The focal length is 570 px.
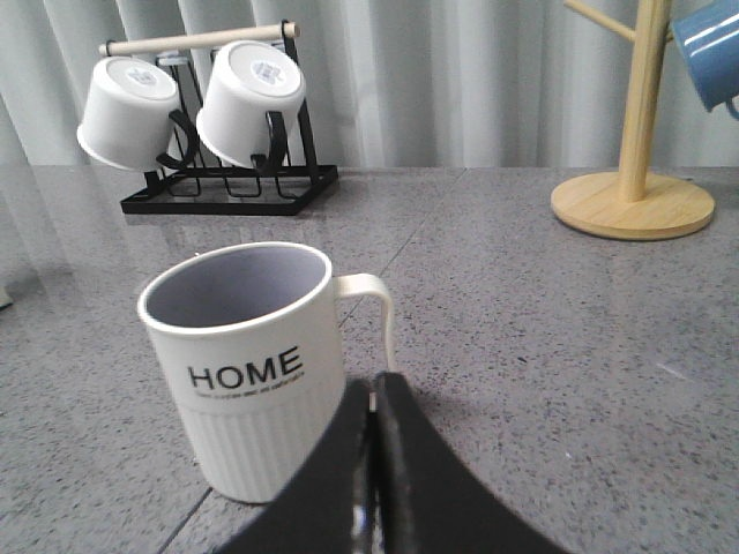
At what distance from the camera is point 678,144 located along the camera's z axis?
62.4cm

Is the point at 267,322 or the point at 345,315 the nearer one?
the point at 267,322

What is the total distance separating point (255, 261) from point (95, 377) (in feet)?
0.561

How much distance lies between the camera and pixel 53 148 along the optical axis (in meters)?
0.947

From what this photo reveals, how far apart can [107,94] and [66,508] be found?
415 mm

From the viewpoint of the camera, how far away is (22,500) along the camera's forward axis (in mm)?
279

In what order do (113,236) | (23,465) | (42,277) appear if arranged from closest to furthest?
(23,465), (42,277), (113,236)

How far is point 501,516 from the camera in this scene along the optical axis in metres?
0.067

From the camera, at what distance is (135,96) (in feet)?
1.834

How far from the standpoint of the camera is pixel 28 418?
337 mm

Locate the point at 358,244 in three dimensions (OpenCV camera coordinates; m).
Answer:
(-0.007, -0.018, 0.507)

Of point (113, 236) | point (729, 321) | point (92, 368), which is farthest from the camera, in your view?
point (113, 236)

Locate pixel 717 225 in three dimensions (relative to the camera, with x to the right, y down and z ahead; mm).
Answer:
(281, -30, 458)

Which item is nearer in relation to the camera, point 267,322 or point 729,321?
point 267,322

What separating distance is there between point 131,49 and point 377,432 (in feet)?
2.137

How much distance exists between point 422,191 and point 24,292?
390 mm

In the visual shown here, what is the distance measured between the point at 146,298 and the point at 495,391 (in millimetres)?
186

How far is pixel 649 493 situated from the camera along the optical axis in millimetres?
243

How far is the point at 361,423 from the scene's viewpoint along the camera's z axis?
9.2cm

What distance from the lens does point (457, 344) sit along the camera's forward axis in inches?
13.91

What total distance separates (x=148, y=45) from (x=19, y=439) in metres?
0.450

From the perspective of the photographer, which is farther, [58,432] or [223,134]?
[223,134]

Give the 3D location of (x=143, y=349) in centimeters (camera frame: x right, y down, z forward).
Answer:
(-15.2, 5.8, 39.1)
